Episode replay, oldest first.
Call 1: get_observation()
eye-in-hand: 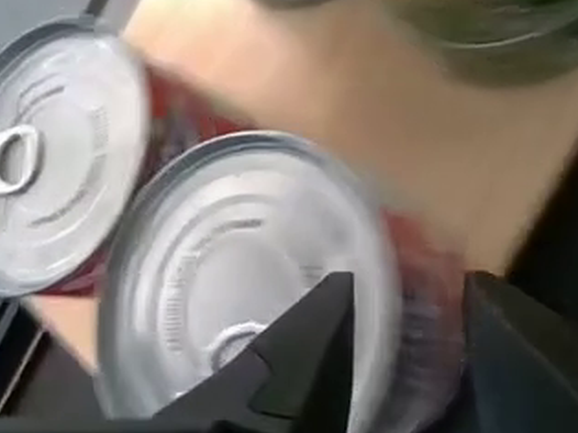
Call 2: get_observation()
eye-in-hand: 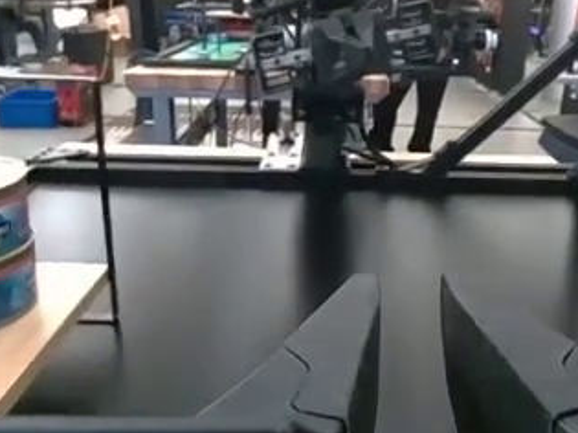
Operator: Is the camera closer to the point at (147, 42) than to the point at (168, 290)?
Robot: no
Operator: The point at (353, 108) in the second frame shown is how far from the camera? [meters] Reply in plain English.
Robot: Around 0.731 meters.
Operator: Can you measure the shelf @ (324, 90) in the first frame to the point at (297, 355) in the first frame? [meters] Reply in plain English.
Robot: About 0.152 meters apart.
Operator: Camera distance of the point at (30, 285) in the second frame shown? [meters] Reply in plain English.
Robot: Approximately 0.392 meters.
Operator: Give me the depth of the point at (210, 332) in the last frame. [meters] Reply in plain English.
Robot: Approximately 0.447 meters.
